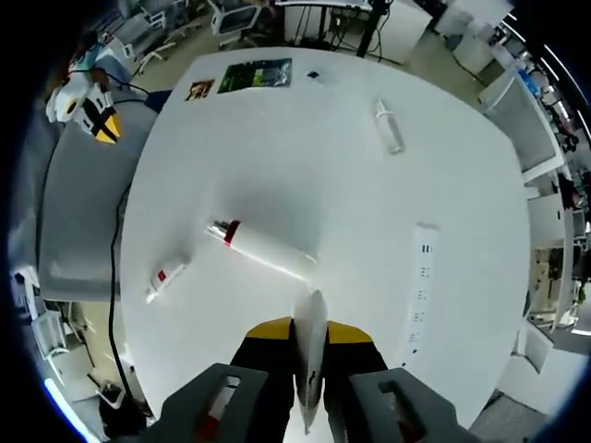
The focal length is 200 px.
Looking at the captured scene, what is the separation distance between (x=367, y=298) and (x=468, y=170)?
38.5 centimetres

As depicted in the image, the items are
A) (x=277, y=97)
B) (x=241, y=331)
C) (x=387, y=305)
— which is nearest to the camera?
(x=241, y=331)

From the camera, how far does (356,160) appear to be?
1.002 ft

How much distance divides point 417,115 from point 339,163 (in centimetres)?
24.9

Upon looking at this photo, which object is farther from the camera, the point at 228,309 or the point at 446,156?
the point at 446,156

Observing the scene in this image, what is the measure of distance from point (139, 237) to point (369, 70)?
61.9 cm

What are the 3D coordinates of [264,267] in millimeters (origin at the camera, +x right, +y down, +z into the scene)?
(-63, 52, 277)

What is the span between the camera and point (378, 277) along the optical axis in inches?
11.34

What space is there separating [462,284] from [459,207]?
0.532 feet

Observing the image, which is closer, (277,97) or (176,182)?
(176,182)

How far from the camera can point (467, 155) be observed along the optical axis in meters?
0.337

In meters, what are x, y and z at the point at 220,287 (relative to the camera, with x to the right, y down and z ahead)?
(-0.134, 0.086, 0.268)

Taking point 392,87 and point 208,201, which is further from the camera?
point 392,87

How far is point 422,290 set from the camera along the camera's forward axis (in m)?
0.292

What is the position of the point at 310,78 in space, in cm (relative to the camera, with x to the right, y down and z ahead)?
(0.5, -32.2, 32.0)

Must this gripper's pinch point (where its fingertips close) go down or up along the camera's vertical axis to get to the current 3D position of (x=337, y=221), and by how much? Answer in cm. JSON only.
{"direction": "up", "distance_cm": 6.9}

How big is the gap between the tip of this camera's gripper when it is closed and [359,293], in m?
0.175

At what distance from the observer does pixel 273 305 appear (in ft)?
0.892

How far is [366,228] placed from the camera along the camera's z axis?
29.4 centimetres

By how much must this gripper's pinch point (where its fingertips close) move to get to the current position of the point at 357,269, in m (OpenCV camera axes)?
(0.064, 0.004, 0.159)

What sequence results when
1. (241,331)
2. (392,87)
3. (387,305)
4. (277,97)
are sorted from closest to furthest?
(241,331)
(387,305)
(277,97)
(392,87)

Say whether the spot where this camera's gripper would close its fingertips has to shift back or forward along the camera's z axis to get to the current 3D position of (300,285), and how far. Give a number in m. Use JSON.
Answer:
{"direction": "forward", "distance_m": 0.150}

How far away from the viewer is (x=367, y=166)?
306 mm

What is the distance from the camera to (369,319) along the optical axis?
0.920 feet

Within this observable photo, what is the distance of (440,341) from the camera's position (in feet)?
0.936

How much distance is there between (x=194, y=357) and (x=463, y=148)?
0.733m

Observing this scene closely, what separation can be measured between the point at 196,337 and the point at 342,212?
0.320 meters
